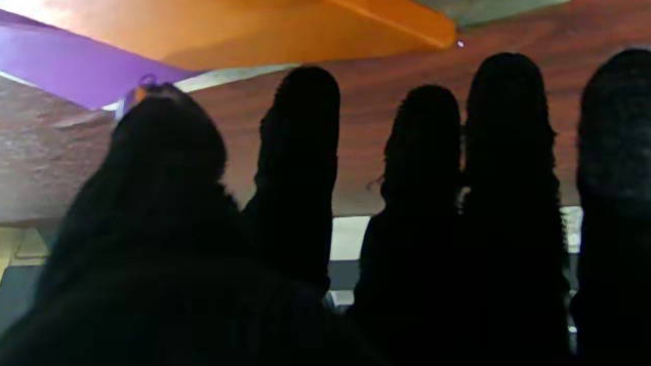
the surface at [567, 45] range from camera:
15cm.
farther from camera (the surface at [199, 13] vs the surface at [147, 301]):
The surface at [199, 13].
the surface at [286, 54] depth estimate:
13cm.
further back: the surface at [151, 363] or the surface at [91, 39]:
The surface at [91, 39].
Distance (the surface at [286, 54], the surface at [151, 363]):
9cm.
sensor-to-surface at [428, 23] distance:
12cm.
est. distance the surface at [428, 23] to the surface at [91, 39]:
8cm.
